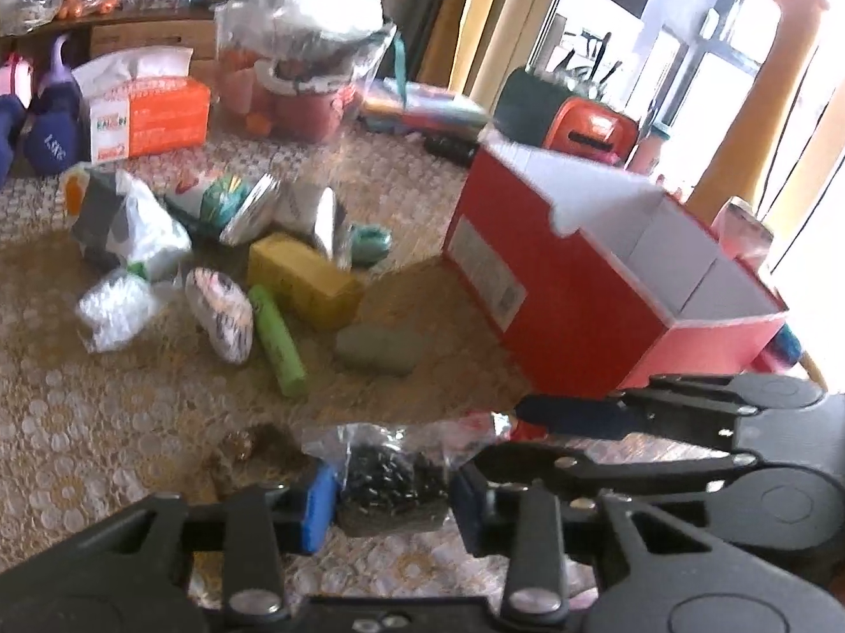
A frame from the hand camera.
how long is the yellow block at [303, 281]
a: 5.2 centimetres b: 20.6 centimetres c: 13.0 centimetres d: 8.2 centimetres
d

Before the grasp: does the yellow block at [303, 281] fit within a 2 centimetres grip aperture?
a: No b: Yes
a

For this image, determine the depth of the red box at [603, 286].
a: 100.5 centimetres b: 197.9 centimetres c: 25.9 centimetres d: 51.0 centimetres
c

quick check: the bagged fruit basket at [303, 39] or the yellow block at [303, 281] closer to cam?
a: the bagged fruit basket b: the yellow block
b

